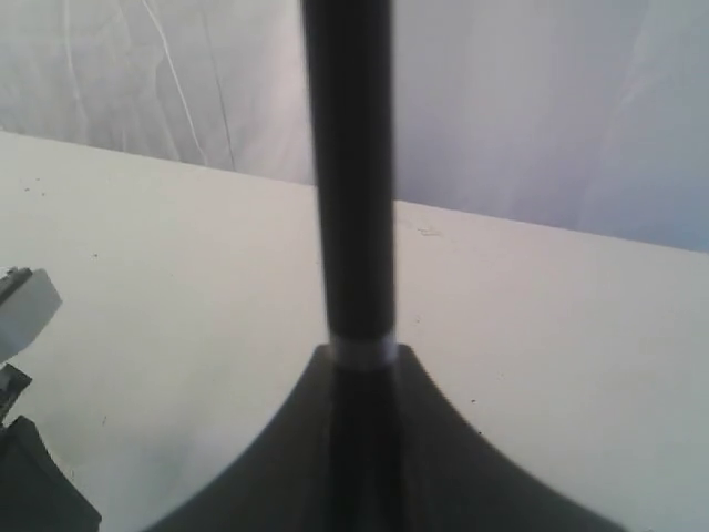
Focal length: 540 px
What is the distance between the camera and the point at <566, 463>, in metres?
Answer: It's roughly 0.361 metres from the lens.
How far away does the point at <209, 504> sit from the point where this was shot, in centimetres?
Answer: I'd say 6.4 centimetres.
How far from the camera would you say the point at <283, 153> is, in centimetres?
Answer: 63.2 centimetres.
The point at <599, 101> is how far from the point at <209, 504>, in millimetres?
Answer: Roughly 488 millimetres in a straight line.
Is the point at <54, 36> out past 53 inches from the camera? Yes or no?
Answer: No.
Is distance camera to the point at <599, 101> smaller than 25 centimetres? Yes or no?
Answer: No.
